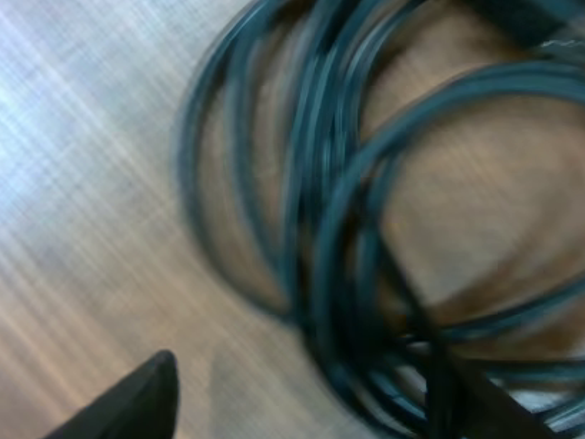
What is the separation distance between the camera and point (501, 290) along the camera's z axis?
4.47 inches

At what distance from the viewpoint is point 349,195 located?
0.105 m

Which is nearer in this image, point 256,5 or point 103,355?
point 256,5

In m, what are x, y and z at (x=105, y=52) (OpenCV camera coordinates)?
(-0.043, -0.038, 0.106)

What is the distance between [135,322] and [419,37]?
0.098 m

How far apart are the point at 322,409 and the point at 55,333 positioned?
0.237ft

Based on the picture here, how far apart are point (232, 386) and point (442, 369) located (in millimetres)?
58

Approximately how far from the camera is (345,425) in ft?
0.407

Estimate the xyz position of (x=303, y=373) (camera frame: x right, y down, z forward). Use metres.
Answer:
(0.003, 0.040, 0.121)

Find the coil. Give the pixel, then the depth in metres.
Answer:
(458,163), 0.107 metres

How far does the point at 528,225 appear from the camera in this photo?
0.360 ft

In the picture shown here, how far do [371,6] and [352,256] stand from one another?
0.183 ft

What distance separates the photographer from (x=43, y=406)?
12.7 cm

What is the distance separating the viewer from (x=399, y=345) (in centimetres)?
11.4

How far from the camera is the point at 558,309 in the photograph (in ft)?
0.373

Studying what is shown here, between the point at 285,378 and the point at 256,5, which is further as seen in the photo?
the point at 285,378

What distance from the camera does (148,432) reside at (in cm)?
7.9
